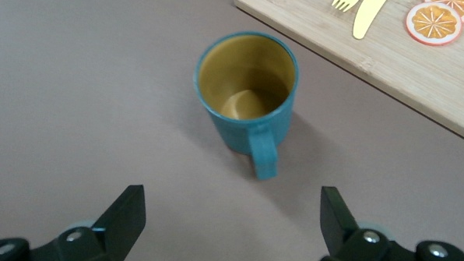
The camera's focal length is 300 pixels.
The lateral move that lines the hand up with the cup located at <247, 86> is 0.5 centimeters right.
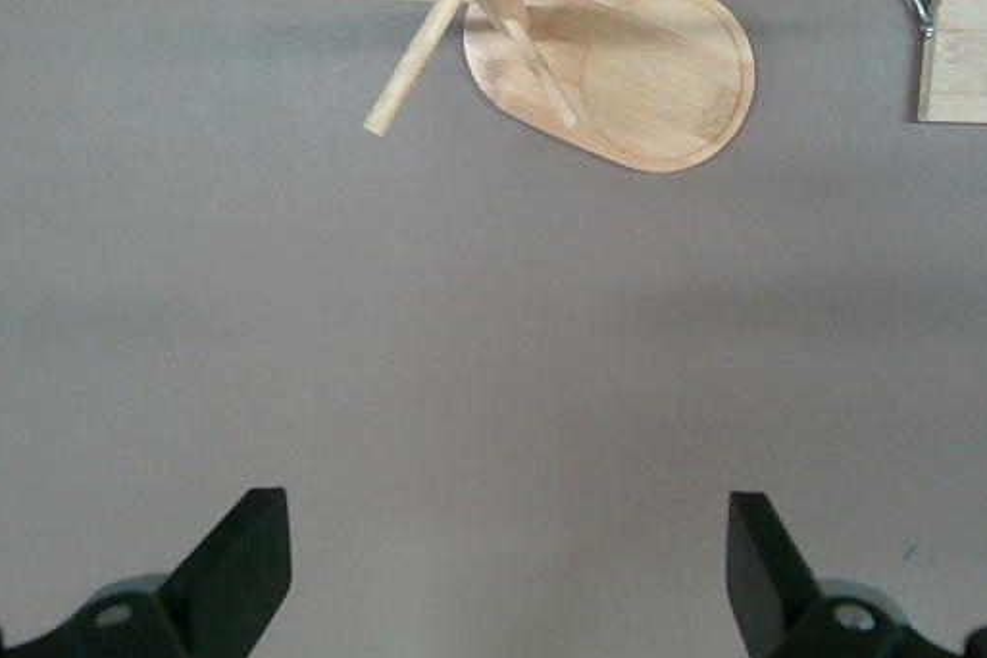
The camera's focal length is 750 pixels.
The lateral move that lines the hand up with the rack located at <610, 66> is 5.1 centimeters right.
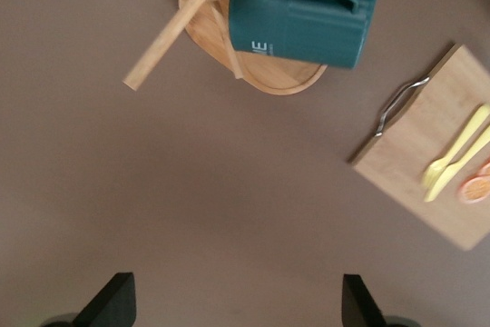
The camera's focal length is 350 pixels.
The lateral move that lines the hand up with the cup located at <303, 16> is 3.9 centimeters right.
